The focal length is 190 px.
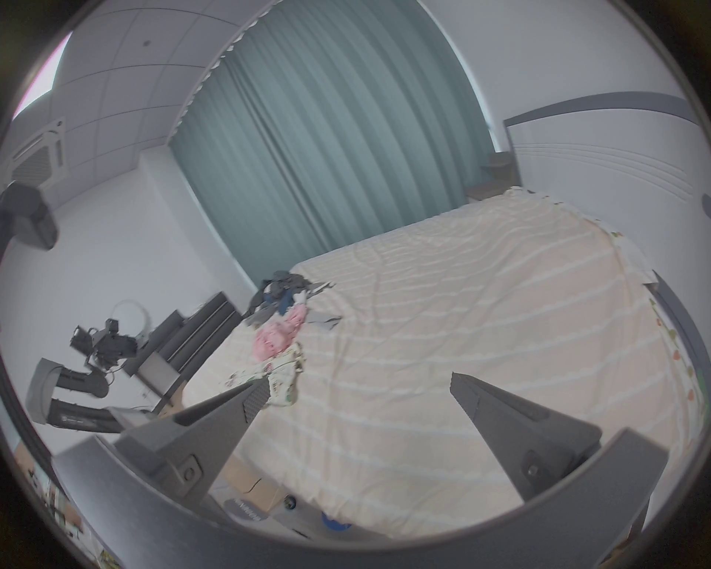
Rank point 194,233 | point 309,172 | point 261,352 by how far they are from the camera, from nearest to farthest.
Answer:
1. point 261,352
2. point 309,172
3. point 194,233

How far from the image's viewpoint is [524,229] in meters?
0.47

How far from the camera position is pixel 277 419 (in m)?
0.44

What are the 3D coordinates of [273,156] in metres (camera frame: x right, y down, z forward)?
(-0.782, -1.212, 1.529)

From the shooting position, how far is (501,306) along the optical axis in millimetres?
397

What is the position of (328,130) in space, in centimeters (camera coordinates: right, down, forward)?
(-22.1, -125.7, 129.5)

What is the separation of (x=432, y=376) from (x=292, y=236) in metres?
1.98

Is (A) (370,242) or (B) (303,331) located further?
(A) (370,242)

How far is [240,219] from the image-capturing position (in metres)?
2.08

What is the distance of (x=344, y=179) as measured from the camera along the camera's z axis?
4.980 ft

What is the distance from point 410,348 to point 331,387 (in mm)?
233

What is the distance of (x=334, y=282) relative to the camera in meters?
1.04

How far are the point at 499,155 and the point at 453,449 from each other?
1.71 meters

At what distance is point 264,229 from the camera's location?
2.06 metres

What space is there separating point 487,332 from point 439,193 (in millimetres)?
1362

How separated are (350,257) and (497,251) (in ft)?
2.94

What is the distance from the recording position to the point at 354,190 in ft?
5.10

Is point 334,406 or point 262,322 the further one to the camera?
point 262,322

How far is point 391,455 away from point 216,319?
2.74 meters

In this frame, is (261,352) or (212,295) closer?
(261,352)

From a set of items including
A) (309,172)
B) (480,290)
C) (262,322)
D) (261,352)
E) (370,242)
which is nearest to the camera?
(480,290)

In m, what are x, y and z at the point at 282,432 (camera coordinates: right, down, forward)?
(-0.189, 0.382, 0.401)

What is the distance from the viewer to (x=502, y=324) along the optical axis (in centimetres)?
36.6
